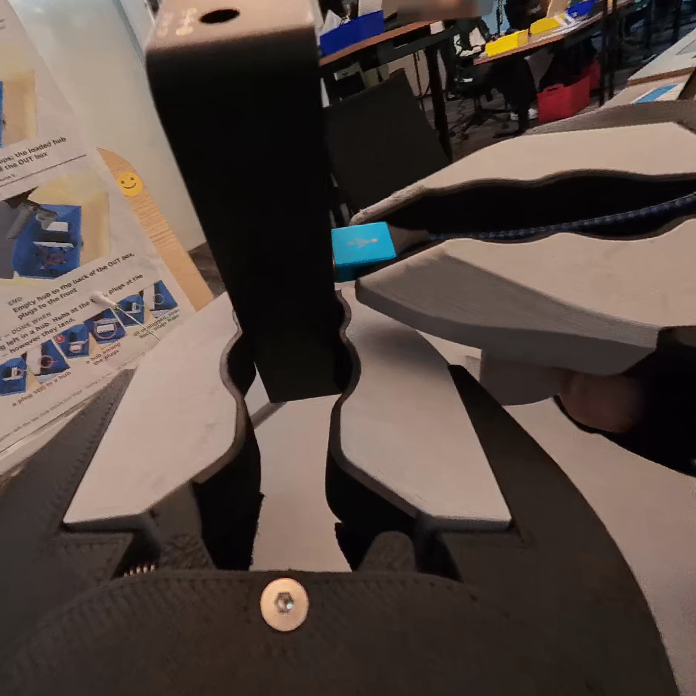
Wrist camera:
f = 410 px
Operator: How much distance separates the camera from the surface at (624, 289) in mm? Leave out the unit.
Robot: 83
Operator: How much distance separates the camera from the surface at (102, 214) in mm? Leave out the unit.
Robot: 359
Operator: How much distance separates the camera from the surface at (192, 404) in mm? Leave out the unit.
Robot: 81
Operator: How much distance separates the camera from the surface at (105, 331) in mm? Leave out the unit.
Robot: 361
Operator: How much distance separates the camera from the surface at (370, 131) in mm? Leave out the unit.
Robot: 985
